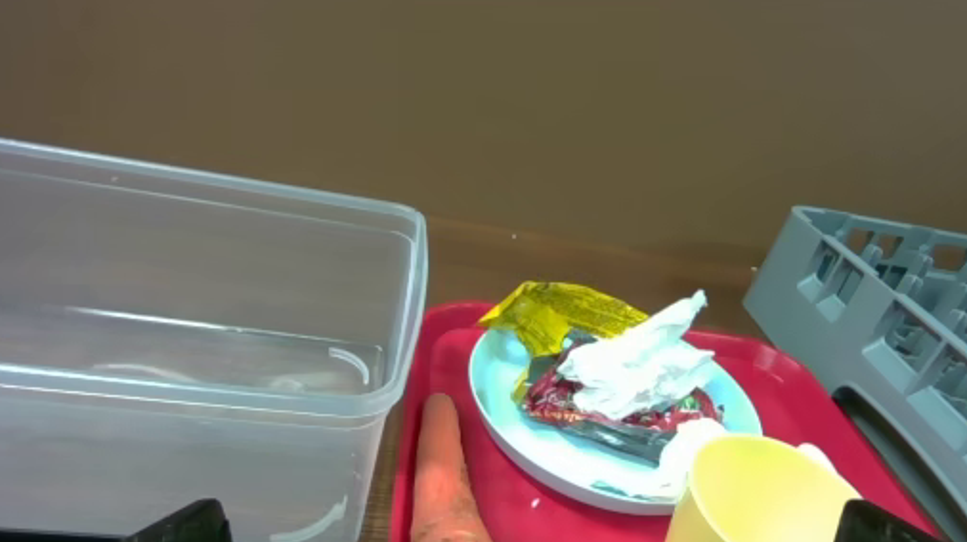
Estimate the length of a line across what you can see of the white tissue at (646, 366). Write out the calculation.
Actual size ≈ 4.9 cm
Opposite edges: (629, 329), (664, 406)
Size in pixels = sqrt((664 - 629)^2 + (406 - 329)^2) = 85 px
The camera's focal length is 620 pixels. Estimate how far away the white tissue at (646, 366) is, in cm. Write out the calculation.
Depth = focal length * actual size / size in pixels = 620 * 4.9 / 85 = 35.7 cm
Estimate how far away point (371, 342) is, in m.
0.402
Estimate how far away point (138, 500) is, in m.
0.243
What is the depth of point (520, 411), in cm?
37.1
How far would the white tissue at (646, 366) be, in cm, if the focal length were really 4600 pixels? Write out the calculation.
Depth = focal length * actual size / size in pixels = 4600 * 4.9 / 85 = 265.2 cm
